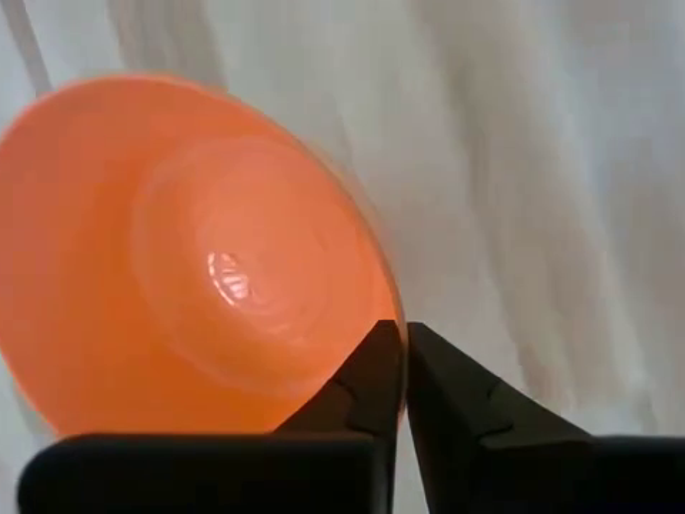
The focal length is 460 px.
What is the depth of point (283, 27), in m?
0.189
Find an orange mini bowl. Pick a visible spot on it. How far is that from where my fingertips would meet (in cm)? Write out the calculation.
Where the fingertips would meet: at (408, 340), depth ≈ 10.9 cm
Orange mini bowl: at (186, 284), depth ≈ 14.7 cm
Forward = object depth - fingertip depth = 14.7 - 10.9 = 3.8 cm
Right of the fingertips ≈ -6.7 cm
Down from the fingertips ≈ -1.1 cm
Distance = √(forward² + right² + down²) = √(3.8² + (-6.7)² + (-1.1)²) = 7.8 cm
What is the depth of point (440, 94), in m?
0.180
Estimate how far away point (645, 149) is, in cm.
16.7
